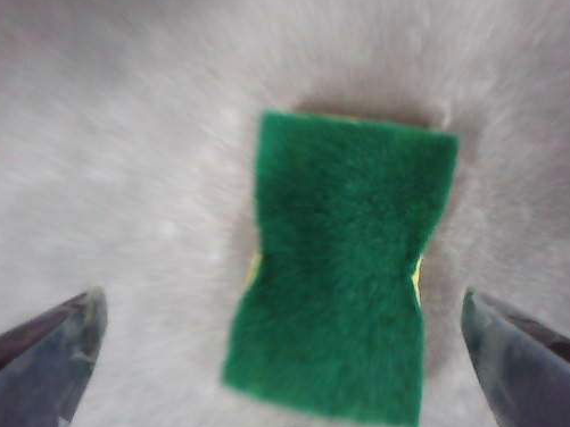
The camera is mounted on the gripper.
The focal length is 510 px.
Where in the image can you see the sponge? (Use "skip" if it's out of view.) 340,261
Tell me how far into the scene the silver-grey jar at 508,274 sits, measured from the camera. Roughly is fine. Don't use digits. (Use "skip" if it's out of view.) skip
